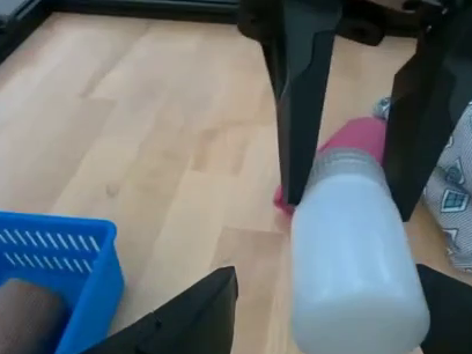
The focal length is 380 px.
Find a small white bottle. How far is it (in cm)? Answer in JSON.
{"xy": [361, 316], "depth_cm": 8.1}
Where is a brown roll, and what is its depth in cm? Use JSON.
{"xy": [14, 333], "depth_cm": 19.9}
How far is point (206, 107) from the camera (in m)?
0.358
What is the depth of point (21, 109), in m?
0.361
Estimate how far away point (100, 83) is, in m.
0.382
